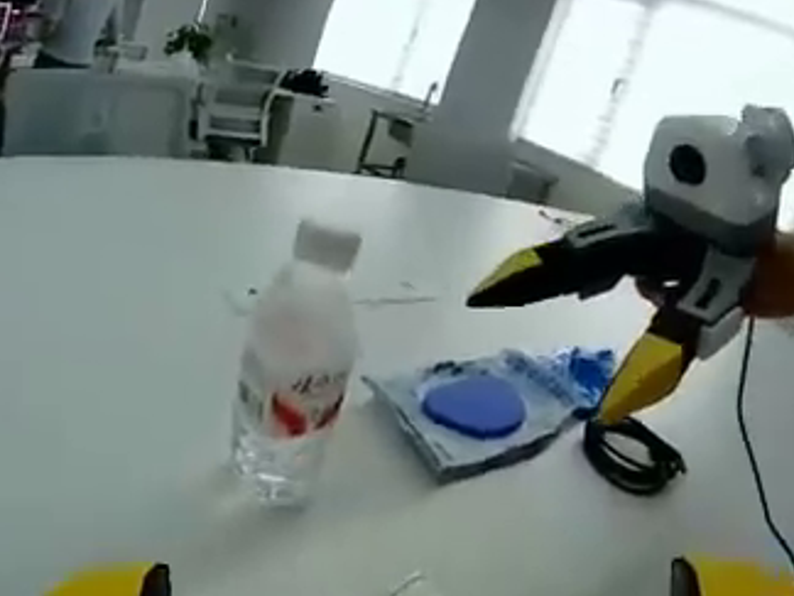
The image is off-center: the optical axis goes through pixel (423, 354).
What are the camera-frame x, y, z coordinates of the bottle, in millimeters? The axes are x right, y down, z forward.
(-59, 5, 251)
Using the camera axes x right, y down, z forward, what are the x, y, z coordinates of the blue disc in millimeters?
(55, 57, 458)
